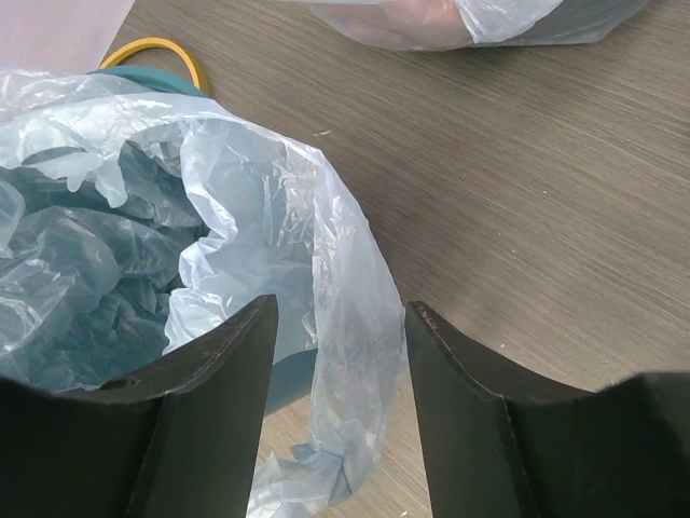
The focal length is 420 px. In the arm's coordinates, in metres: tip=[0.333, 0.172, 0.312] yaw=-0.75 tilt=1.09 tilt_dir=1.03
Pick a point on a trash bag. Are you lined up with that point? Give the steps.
Trash bag: at (119, 237)
Spot straight below the gripper: (355, 312)
Gap right in the picture: about -0.224 m
Gap up in the picture: about 0.063 m
Picture right, in the arm's axes = (cos(yaw), sin(yaw)) = (cos(-0.75), sin(-0.75)) = (0.732, -0.682)
Picture up, in the arm's axes = (-sin(yaw), cos(yaw)) = (0.682, 0.732)
Move = gap right * picture right + gap up * picture up = -0.224 * (0.732, -0.682) + 0.063 * (0.682, 0.732) = (-0.121, 0.199) m
New position = tip + move = (0.333, 0.172) + (-0.121, 0.199) = (0.212, 0.371) m
Length of the move = sqrt((-0.121)^2 + 0.199^2) = 0.233 m
Lined up (within 0.02 m)? 0.233 >= 0.02, so no
